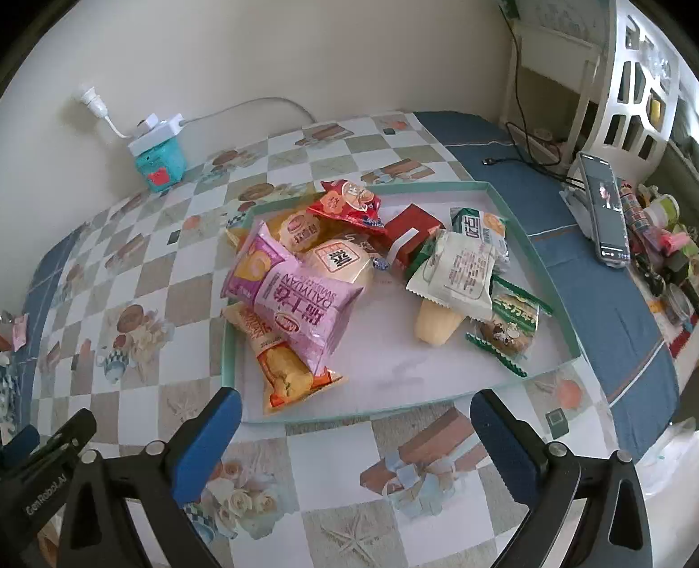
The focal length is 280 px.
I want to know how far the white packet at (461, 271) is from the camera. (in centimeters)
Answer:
I'd say 18.9 cm.
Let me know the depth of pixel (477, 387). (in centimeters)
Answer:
18.9 cm, roughly.
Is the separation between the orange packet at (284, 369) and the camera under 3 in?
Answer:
no
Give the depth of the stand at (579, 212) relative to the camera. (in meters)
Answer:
It's roughly 0.299 m from the lens.
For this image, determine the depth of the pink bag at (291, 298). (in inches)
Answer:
It's about 6.4 in away.
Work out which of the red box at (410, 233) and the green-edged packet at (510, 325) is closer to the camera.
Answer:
The green-edged packet is closer to the camera.
